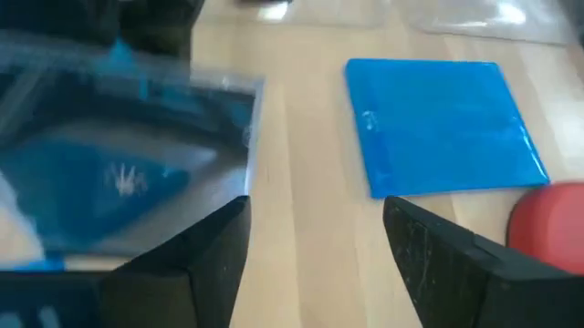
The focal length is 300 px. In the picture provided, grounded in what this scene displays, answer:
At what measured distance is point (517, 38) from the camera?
13.88 inches

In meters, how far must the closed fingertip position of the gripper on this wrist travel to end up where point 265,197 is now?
0.125

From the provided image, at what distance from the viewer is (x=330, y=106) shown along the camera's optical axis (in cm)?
27.1

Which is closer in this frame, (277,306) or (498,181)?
(277,306)

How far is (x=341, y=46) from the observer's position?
299 millimetres

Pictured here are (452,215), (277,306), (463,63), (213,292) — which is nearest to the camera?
(213,292)

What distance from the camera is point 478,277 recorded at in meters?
0.062

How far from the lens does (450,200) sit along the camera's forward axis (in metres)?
0.256

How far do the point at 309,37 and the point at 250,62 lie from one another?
0.069m

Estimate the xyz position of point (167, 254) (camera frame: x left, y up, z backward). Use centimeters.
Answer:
(2.7, -2.0, -6.4)

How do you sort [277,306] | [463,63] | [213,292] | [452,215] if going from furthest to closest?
[463,63] → [452,215] → [277,306] → [213,292]

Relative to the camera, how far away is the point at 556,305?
1.83 inches

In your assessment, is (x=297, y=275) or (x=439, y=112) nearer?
(x=297, y=275)

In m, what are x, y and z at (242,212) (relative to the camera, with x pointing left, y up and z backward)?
(0.015, -0.015, -0.092)

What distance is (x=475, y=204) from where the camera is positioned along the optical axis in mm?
260

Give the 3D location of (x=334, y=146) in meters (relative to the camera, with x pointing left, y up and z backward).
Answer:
(-0.037, 0.016, -0.256)

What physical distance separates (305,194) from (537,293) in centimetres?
18.9

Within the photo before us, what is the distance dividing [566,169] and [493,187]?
99 mm

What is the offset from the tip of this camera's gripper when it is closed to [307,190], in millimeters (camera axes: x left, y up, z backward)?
(-3, -3, -129)

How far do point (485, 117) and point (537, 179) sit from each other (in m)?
0.074

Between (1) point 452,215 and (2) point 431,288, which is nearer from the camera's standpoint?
(2) point 431,288

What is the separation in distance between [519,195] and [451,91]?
11.6 centimetres

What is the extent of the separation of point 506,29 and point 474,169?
21.5cm

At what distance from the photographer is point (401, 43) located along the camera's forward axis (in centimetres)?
31.6

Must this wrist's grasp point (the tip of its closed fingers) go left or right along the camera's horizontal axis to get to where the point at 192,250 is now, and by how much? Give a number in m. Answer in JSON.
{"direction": "left", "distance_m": 0.033}

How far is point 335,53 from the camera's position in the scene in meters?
0.295

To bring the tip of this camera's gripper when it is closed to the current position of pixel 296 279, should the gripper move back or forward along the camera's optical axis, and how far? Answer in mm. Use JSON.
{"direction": "forward", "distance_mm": 103}
